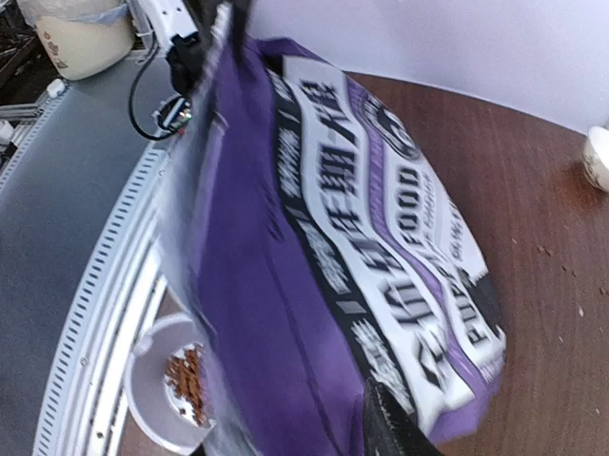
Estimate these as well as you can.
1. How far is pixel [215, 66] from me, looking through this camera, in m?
0.105 m
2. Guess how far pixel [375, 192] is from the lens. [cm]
18.4 cm
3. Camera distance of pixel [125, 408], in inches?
11.1 in
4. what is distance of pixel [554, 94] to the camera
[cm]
47.5 cm
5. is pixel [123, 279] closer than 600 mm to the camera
yes
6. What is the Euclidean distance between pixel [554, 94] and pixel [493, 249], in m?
0.402 m
